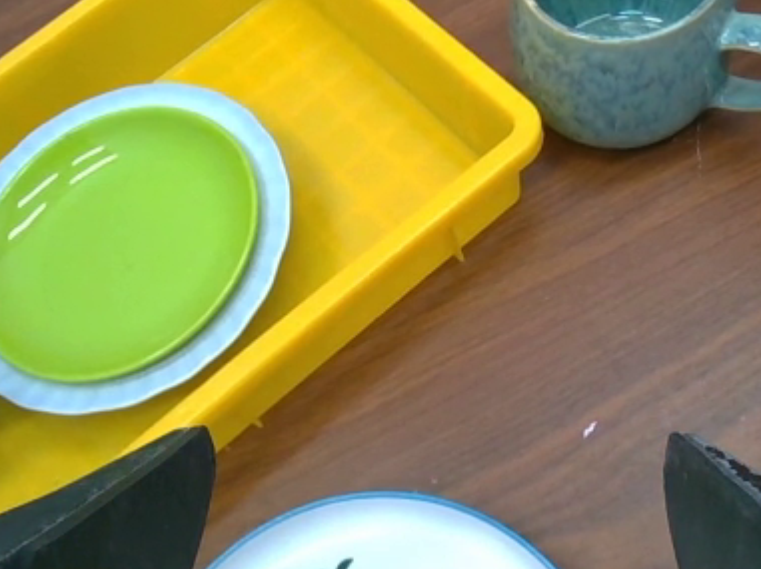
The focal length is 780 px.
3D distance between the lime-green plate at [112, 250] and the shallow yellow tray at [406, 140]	15.9 cm.
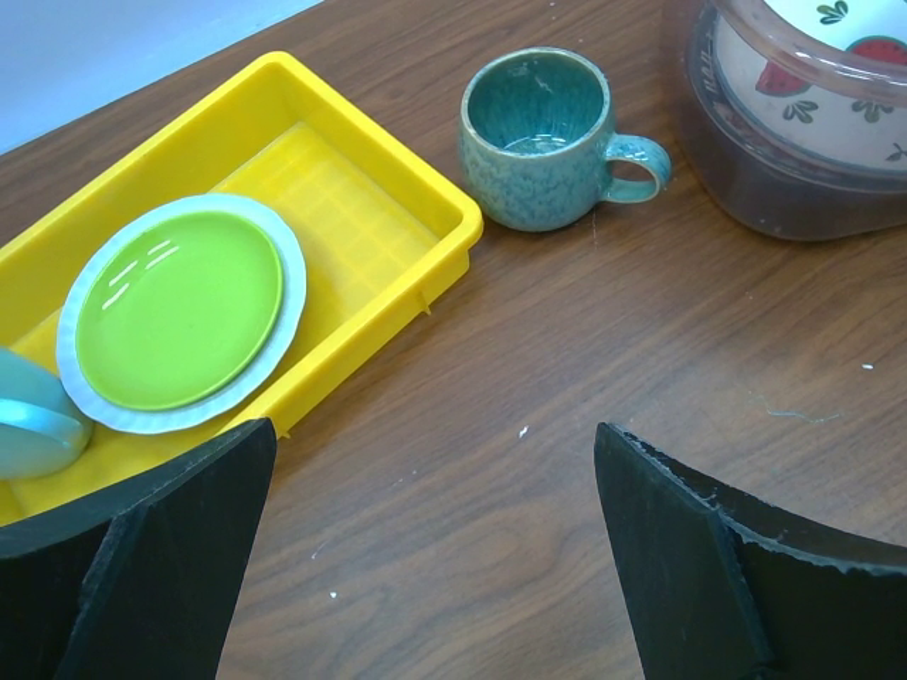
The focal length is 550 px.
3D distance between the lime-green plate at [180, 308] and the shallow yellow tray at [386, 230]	15.5 cm.
